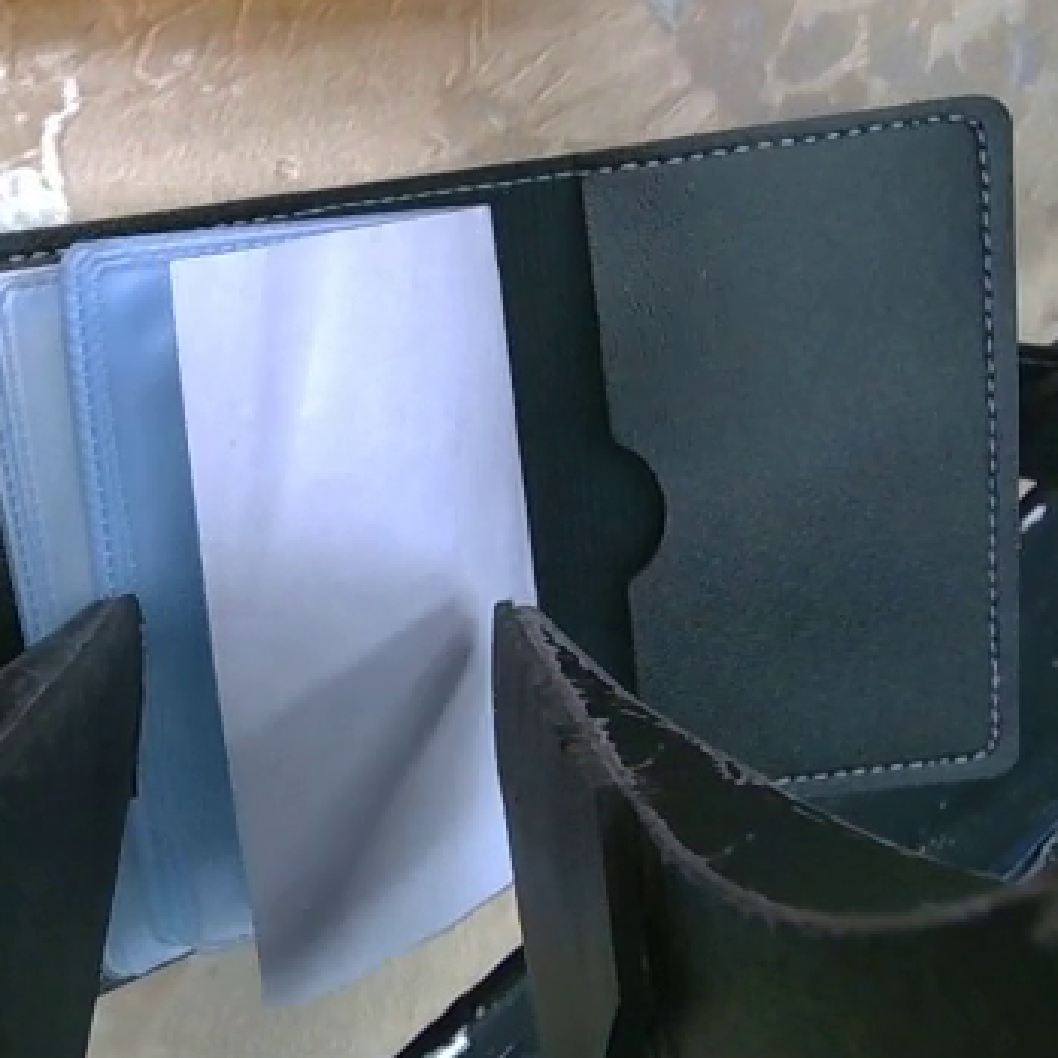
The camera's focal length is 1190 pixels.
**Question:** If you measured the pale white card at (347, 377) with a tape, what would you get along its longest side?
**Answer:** 96 millimeters

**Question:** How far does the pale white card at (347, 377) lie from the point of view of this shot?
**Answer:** 145 millimeters

